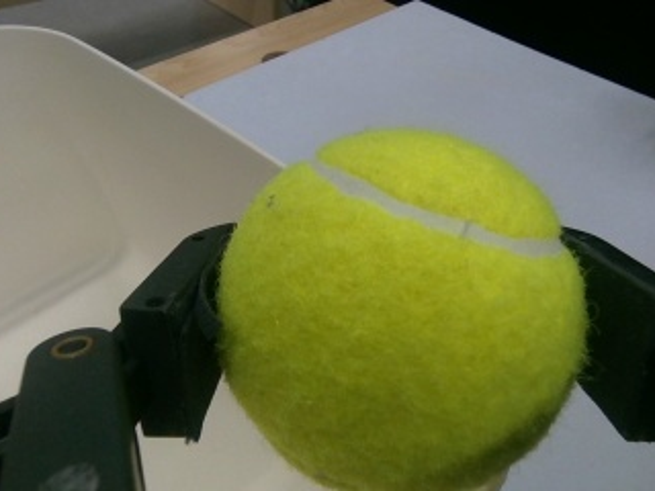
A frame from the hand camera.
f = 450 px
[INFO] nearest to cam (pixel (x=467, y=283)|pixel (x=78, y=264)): pixel (x=467, y=283)
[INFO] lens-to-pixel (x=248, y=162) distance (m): 0.163
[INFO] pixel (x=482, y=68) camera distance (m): 0.521
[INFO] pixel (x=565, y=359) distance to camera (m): 0.064
